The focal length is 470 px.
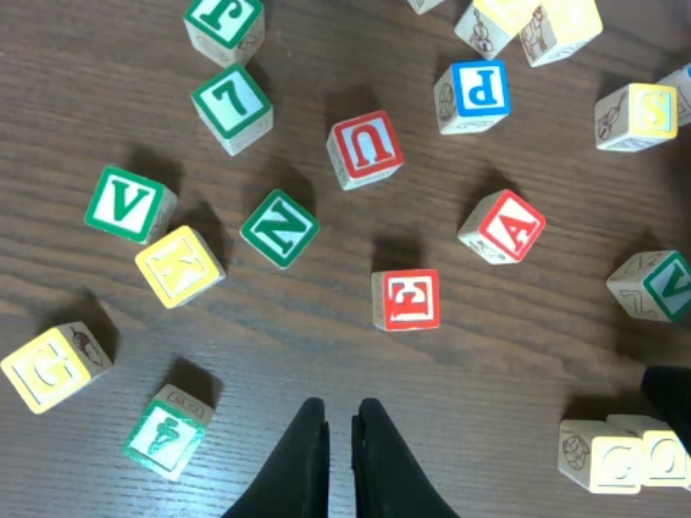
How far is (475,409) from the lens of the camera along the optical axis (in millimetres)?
272

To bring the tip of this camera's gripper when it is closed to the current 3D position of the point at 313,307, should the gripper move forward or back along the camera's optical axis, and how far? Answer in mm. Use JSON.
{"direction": "forward", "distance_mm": 166}

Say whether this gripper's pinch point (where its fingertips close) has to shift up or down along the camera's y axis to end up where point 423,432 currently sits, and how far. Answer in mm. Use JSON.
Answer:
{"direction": "down", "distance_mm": 65}

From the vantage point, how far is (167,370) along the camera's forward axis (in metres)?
0.25

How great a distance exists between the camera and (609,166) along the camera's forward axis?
291 mm

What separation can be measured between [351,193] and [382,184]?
0.72 inches

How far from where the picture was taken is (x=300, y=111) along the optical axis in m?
0.27

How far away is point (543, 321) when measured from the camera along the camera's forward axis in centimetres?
28.0

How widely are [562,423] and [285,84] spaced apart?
0.26 metres

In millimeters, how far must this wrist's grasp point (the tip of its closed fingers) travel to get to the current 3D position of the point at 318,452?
21

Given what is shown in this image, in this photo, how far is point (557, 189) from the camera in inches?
11.24

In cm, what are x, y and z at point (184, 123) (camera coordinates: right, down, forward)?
(-8.8, -7.5, 25.5)

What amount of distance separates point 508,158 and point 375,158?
0.09 m

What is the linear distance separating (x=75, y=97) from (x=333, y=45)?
0.14m

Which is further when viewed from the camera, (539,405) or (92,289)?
(539,405)

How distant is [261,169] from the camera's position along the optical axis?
0.26 m

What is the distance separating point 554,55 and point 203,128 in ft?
0.68

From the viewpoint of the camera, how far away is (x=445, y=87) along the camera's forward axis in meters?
0.26

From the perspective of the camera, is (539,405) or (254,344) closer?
(254,344)

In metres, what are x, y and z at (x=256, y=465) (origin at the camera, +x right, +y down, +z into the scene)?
(-0.048, 0.112, 0.253)

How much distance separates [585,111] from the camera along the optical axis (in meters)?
0.29

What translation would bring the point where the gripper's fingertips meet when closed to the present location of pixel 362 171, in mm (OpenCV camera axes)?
(11, -78, 142)

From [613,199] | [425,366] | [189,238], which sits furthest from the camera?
[613,199]

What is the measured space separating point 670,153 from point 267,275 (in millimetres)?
264

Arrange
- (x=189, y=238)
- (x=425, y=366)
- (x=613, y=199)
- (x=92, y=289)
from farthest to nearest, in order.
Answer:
1. (x=613, y=199)
2. (x=425, y=366)
3. (x=92, y=289)
4. (x=189, y=238)

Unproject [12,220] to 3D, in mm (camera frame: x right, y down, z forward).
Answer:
(-175, -20, 240)

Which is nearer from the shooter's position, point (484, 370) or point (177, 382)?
point (177, 382)
